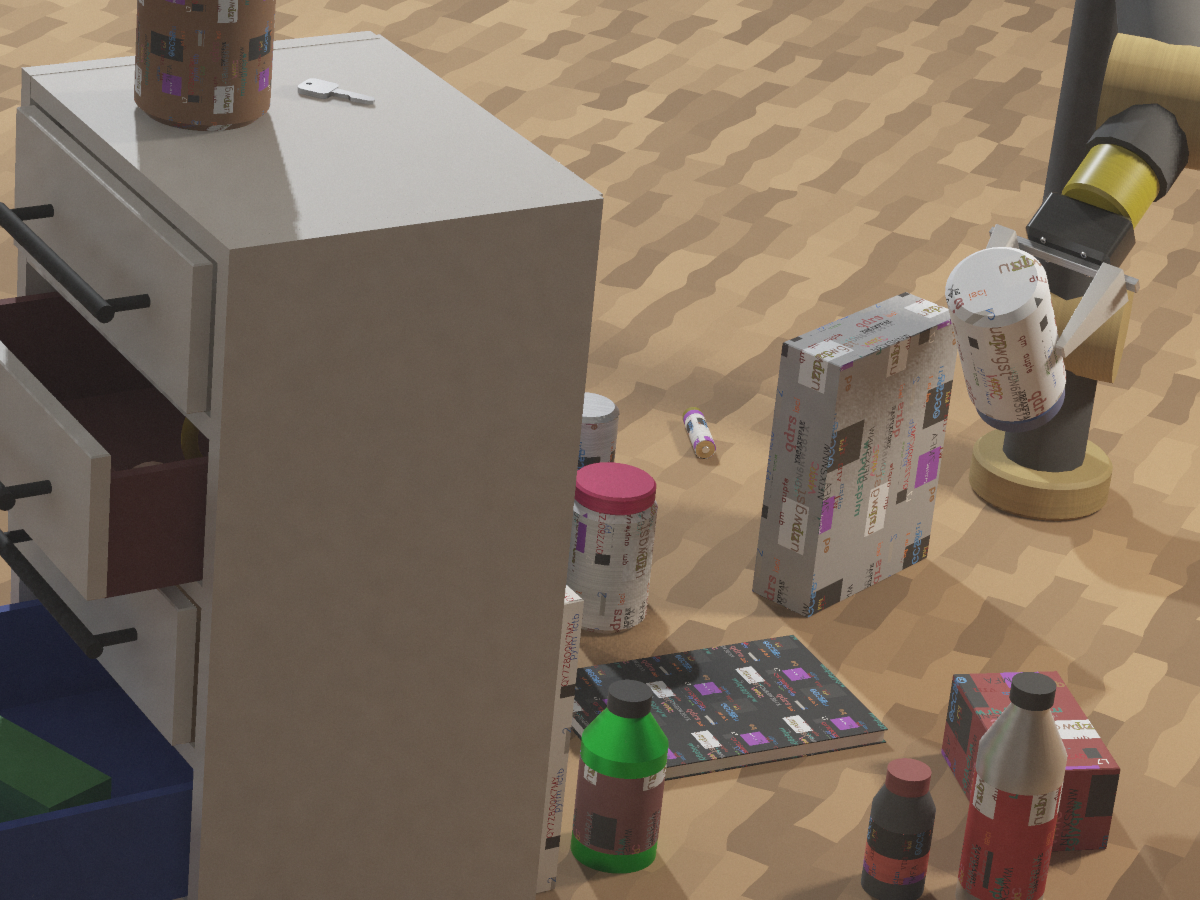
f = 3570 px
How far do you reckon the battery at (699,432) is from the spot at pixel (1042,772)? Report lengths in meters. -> 0.74 meters
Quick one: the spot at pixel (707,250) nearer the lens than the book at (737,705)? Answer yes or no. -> No
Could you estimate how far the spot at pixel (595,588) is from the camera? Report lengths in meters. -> 2.73 meters
